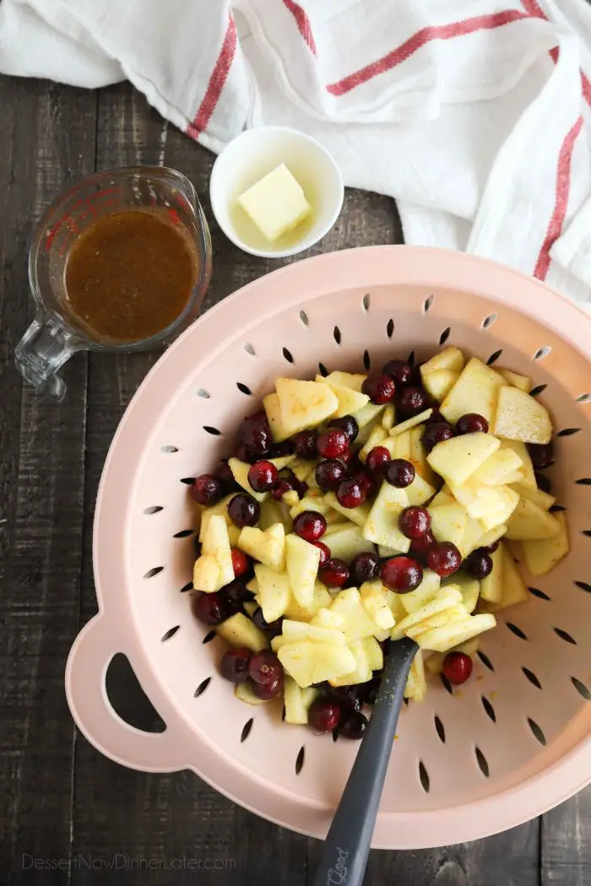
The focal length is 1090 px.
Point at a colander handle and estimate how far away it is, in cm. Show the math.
Pixel: (103, 711)
Opposite edges: (74, 640), (149, 769)
Apparent span = √((149 − 74)² + (769 − 640)²) = 149 px
True span ≈ 7.0 cm
Distance from the camera = focal length × true span ÷ apparent span = 1090 × 7.0 ÷ 149 = 51.2 cm
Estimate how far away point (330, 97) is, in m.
0.605
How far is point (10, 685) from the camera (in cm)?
59.4
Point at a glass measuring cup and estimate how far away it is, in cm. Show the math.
Pixel: (57, 246)
Opposite edges: (22, 374), (169, 170)
Apparent span = √((169 − 22)² + (374 − 170)²) = 251 px
True span ≈ 13.5 cm
Distance from the camera = focal length × true span ÷ apparent span = 1090 × 13.5 ÷ 251 = 58.6 cm
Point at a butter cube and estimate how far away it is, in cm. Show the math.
Pixel: (275, 202)
Opposite edges: (266, 238), (284, 164)
Apparent span = √((284 − 266)² + (238 − 164)²) = 76 px
True span ≈ 4.1 cm
Distance from the camera = focal length × true span ÷ apparent span = 1090 × 4.1 ÷ 76 = 58.8 cm
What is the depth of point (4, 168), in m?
0.615
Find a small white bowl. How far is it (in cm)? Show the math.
Pixel: (261, 163)
Opposite edges: (211, 177), (342, 197)
Apparent span = √((342 − 211)² + (197 − 177)²) = 133 px
True span ≈ 7.2 cm
Distance from the camera = focal length × true span ÷ apparent span = 1090 × 7.2 ÷ 133 = 59.0 cm
